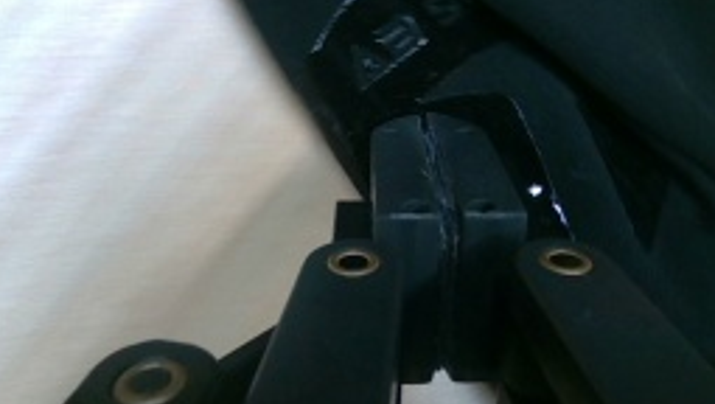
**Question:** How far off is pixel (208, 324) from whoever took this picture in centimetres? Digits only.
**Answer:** 10.9

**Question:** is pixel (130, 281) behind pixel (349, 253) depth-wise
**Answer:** yes

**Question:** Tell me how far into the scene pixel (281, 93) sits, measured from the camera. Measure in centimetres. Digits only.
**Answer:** 10.5

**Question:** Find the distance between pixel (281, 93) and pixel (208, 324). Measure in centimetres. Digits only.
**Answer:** 4.2

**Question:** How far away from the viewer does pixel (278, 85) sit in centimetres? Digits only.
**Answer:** 10.5

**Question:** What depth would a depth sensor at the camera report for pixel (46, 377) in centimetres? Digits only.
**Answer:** 10.4

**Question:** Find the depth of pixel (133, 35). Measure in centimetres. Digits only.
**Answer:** 11.6

